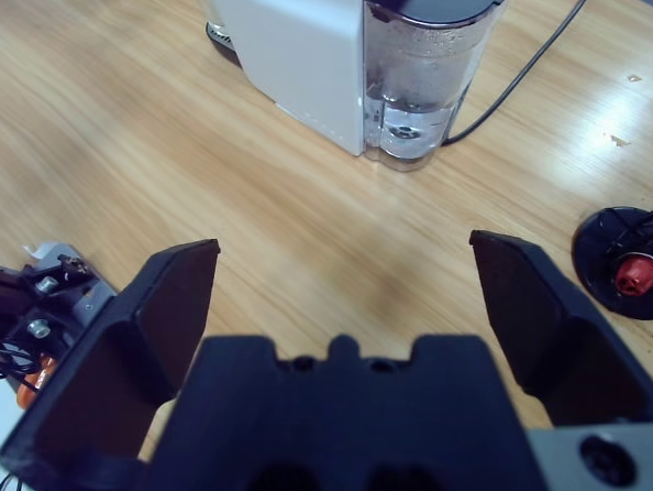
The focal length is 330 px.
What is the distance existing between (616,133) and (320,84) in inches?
12.81

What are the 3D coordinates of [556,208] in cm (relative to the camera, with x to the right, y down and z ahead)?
(23.4, -3.8, 32.2)

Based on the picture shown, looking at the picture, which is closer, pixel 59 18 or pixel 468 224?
pixel 468 224

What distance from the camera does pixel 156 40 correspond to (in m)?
0.458

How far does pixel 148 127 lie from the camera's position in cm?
40.8

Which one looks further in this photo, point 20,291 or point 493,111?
point 493,111

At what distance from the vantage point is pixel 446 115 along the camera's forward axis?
0.285m

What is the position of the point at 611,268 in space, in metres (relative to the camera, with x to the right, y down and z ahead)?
(0.258, 0.020, 0.280)

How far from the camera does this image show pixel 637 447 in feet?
0.142

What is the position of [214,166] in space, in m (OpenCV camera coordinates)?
(-0.126, -0.089, 0.380)

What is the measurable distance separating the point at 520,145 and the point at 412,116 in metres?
0.158

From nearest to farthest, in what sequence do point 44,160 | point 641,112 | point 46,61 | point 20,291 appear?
point 20,291 < point 641,112 < point 44,160 < point 46,61

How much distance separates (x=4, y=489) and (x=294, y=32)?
48.2 centimetres

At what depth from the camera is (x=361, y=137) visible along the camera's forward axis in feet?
1.090

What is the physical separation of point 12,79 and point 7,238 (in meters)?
0.252

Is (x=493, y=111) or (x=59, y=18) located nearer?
(x=493, y=111)

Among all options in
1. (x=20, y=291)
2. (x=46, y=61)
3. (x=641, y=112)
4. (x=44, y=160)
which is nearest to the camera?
(x=20, y=291)

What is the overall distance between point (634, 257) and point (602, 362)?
281mm

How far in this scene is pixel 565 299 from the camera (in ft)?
0.245

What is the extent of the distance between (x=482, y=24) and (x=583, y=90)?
0.260 m

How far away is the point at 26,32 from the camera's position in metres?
0.497

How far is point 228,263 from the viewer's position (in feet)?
1.111

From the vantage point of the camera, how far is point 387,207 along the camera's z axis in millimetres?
342
